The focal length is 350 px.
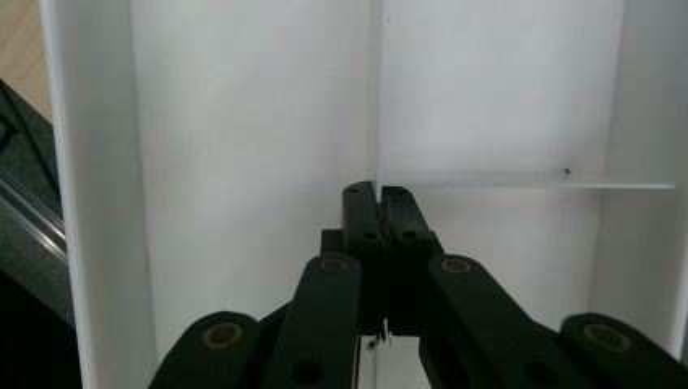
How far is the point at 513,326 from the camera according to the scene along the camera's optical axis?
0.056m

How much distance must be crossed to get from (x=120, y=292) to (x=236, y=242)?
53 millimetres

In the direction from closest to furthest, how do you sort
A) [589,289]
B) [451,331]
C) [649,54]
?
[451,331]
[649,54]
[589,289]

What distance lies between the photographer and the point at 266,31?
0.522ft

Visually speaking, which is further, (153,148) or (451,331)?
(153,148)

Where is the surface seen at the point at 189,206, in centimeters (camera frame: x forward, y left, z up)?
(17.4, 7.6, -0.6)

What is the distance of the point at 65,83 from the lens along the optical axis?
0.106 meters

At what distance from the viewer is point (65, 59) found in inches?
4.14

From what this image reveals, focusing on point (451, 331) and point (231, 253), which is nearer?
point (451, 331)

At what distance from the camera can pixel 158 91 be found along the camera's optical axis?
16.7 cm

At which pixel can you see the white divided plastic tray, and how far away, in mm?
(244,122), 167 mm

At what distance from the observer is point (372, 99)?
0.150 m

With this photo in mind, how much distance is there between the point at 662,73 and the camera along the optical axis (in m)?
0.138

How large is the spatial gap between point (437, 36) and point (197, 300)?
0.567 ft

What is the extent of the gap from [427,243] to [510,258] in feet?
0.381

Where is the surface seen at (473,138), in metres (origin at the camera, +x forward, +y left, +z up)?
(0.164, -0.061, 0.026)

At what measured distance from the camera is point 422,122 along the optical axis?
0.163 metres

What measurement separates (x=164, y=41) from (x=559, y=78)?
0.606 feet
